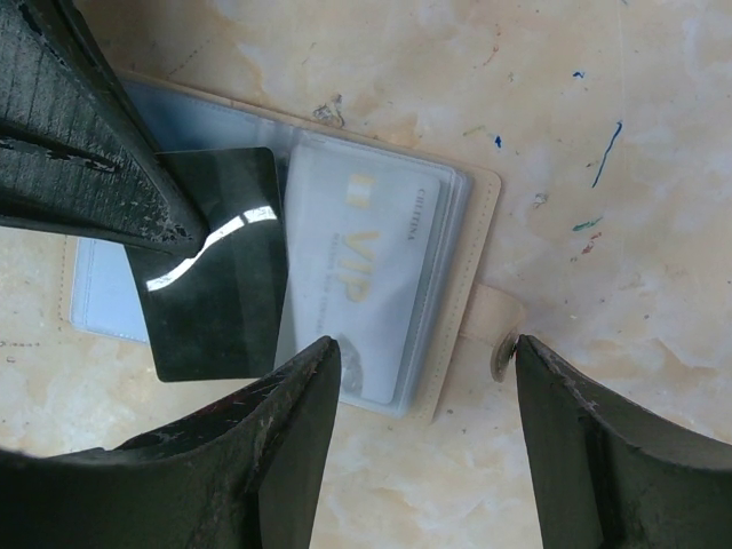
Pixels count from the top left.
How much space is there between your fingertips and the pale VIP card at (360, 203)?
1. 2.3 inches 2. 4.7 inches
1.
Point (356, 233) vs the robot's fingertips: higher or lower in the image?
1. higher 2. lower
1.
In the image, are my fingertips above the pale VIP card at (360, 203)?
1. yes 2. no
2.
